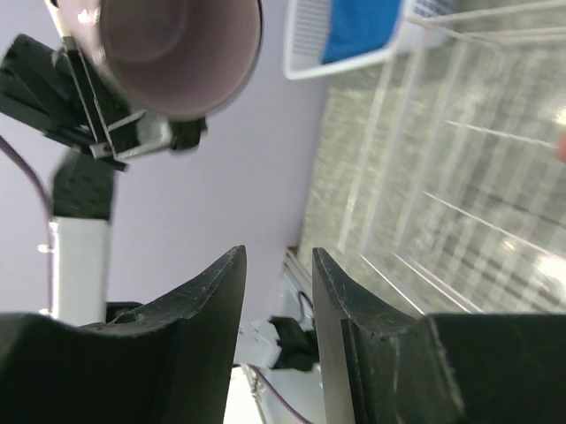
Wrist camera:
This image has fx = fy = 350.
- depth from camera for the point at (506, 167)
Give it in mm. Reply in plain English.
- In this image, the depth of the point at (506, 167) is roughly 370 millimeters.
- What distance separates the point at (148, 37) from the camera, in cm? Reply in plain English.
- Looking through the camera, the point at (148, 37) is about 21.0 centimeters away.
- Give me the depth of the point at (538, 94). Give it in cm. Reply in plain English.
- In camera coordinates, the point at (538, 94) has a depth of 34.1 centimeters.
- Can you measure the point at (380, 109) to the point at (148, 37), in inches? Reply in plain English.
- Going straight from the point at (380, 109) to the point at (148, 37) covers 17.0 inches.
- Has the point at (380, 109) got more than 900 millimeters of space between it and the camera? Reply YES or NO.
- NO
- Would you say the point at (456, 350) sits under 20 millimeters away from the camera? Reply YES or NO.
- NO
